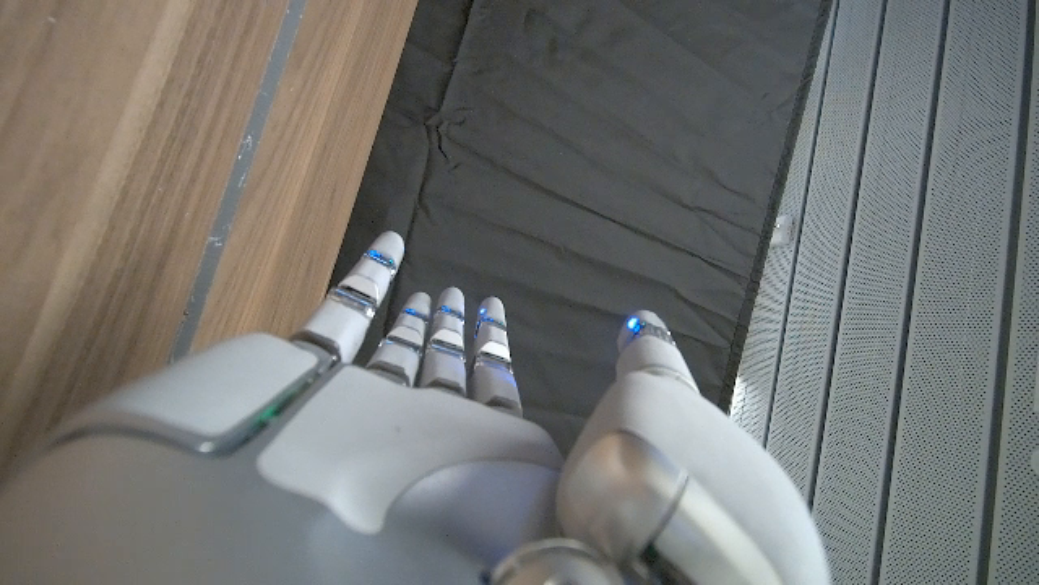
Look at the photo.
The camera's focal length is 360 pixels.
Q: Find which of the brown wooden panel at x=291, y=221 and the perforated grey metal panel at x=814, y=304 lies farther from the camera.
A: perforated grey metal panel
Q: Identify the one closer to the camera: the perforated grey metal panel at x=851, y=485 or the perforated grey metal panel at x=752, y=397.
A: perforated grey metal panel at x=851, y=485
